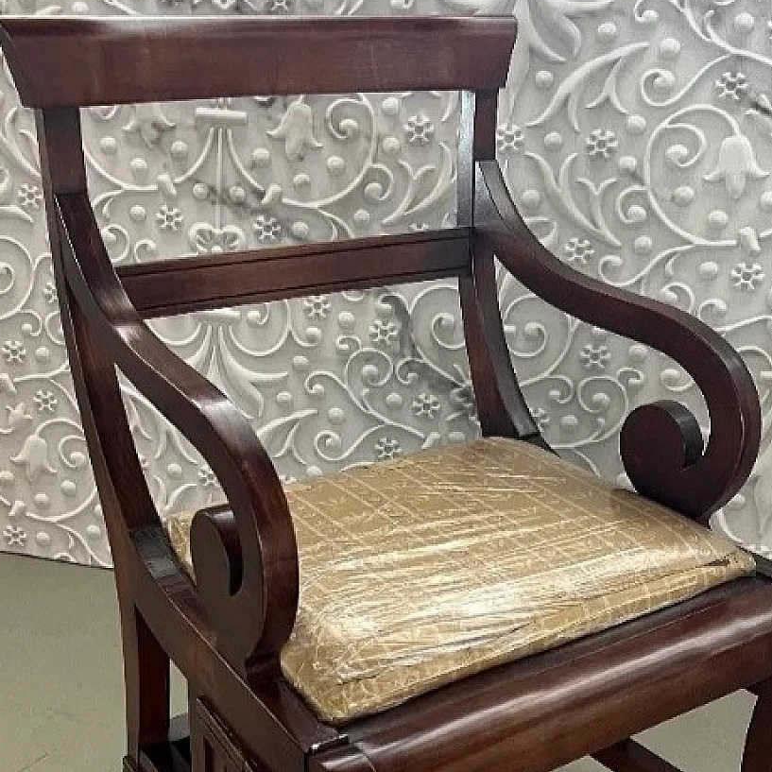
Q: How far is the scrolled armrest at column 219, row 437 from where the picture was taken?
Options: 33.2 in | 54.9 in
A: 54.9 in
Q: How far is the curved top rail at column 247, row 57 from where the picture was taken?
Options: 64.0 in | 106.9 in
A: 64.0 in
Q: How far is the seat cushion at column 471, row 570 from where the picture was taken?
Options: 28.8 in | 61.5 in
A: 61.5 in
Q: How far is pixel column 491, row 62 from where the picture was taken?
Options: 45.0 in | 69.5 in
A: 69.5 in
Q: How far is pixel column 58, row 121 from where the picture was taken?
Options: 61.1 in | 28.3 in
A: 61.1 in
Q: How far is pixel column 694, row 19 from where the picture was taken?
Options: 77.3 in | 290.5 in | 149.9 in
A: 77.3 in
